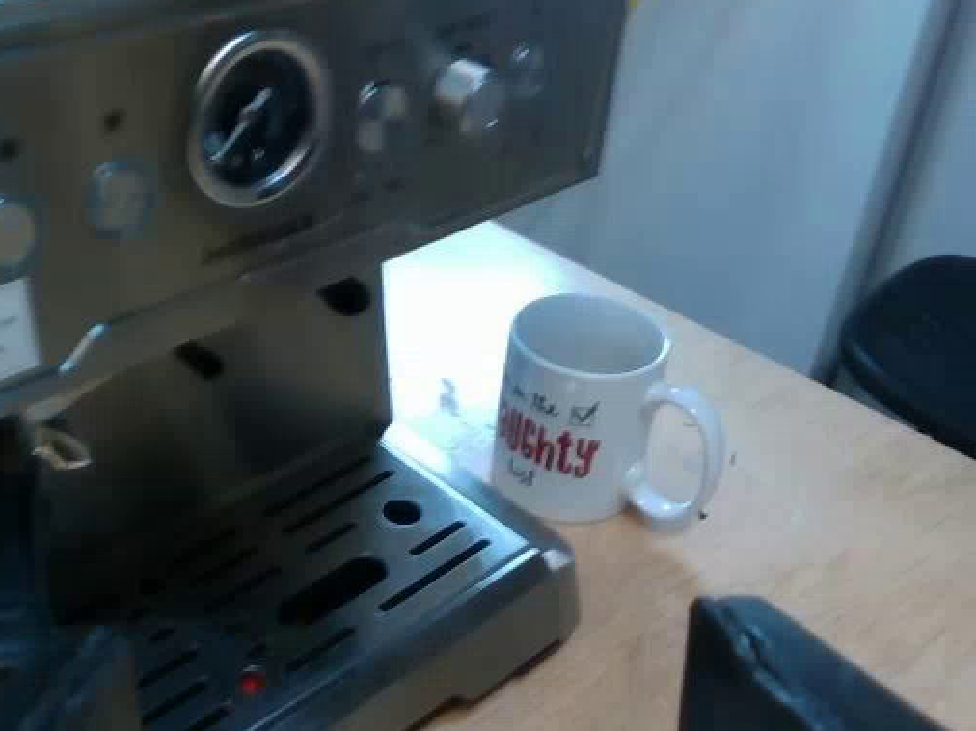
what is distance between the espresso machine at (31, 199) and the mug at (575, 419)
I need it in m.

0.352 m.

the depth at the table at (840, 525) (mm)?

621 mm.

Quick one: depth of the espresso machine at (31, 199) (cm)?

26.5 cm.

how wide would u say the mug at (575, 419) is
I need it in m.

0.108 m.

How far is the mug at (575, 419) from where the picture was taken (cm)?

56.7 cm.

